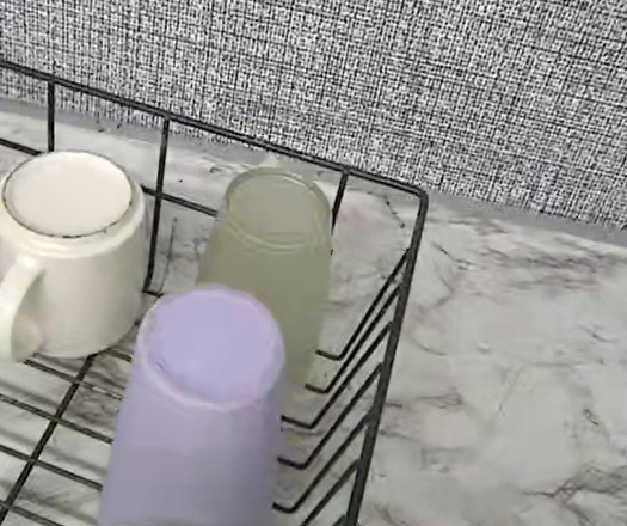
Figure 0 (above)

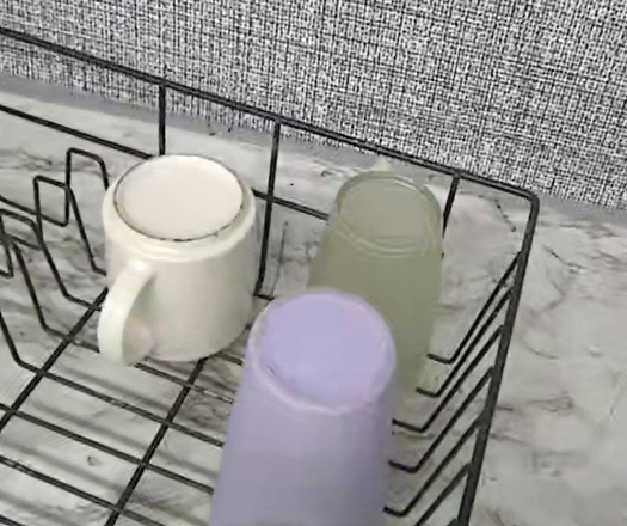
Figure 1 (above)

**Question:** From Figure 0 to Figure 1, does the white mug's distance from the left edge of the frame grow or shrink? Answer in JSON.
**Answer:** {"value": "grow"}

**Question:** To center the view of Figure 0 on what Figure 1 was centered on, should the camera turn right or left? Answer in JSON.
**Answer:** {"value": "left"}

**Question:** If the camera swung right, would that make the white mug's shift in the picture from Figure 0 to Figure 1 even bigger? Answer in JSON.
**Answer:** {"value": "no"}

